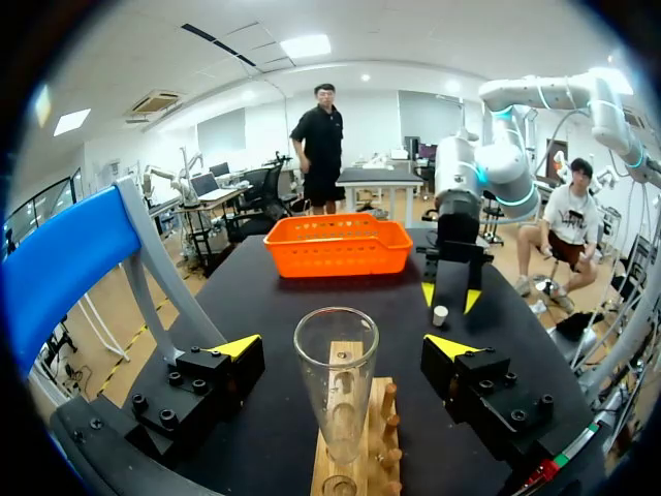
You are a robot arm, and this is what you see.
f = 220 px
How far off is the spot at <389, 155> from whoever took this picture (centimeters)? Round it. Say it as you would aloud. Four hundred sixty-five centimetres.
Which object lies further away from the lens, the spot at <459, 281> or the spot at <404, 340>? The spot at <459, 281>.
Figure out whether the spot at <398, 215> or the spot at <179, 134> is nearer the camera. The spot at <398, 215>.
What's the camera's distance to the spot at <459, 209> (centimeters)? Round it. Say it as you would aloud. Twenty-seven centimetres.
What depth does the camera see the spot at <280, 190> at (centimeters)? Round it. Say it as you would aloud. Three hundred eighty centimetres.
Checking: how far is the spot at <389, 155> from the spot at <459, 281> (centimeters)? Round it. Say it as you would aloud. Four hundred ninety-nine centimetres.
If I drew a straight line from the spot at <398, 215> to the spot at <459, 209>, how long would it be (centimeters)? Round it. Say it as you would aloud. Three hundred six centimetres.
Give the 3D distance separating the spot at <404, 340> and the spot at <280, 190>. I need it in centimeters. Round it. Say it as you would aloud. Three hundred ninety-five centimetres.
